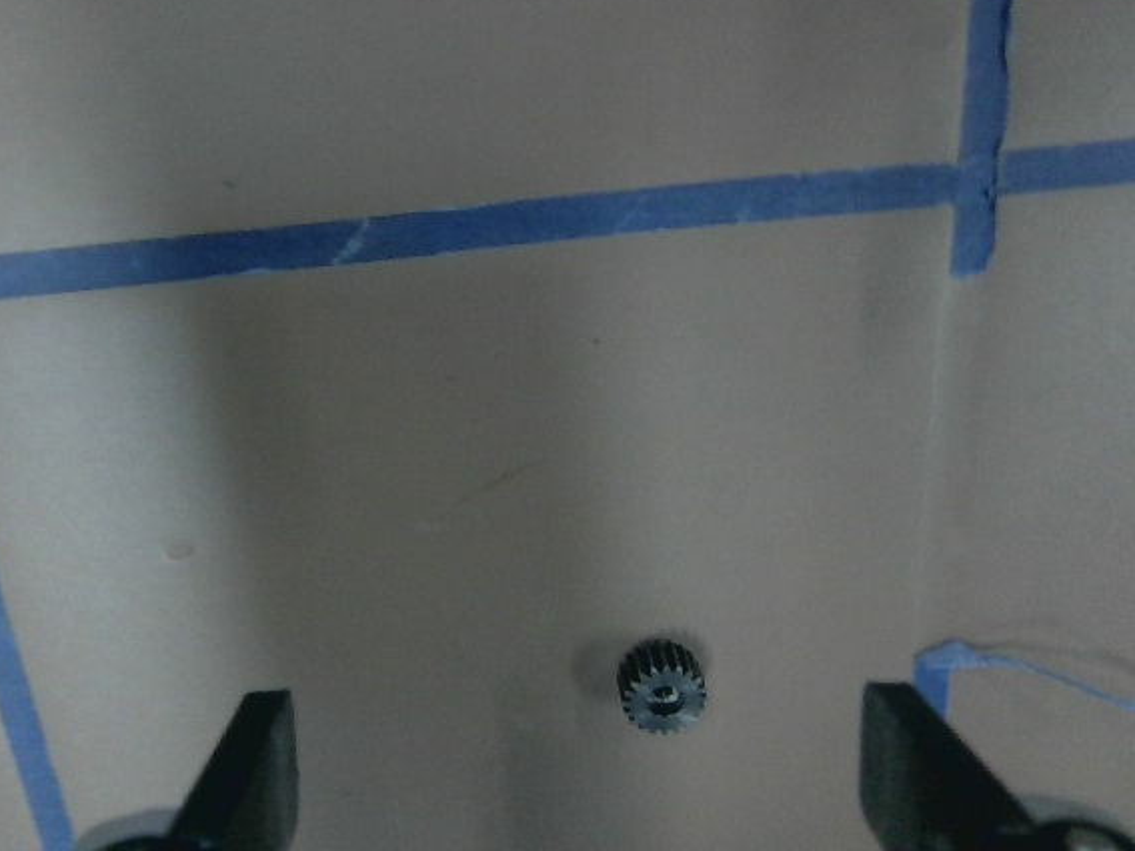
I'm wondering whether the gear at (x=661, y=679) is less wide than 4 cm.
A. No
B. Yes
B. Yes
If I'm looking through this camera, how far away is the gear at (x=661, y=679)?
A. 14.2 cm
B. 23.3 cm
B. 23.3 cm
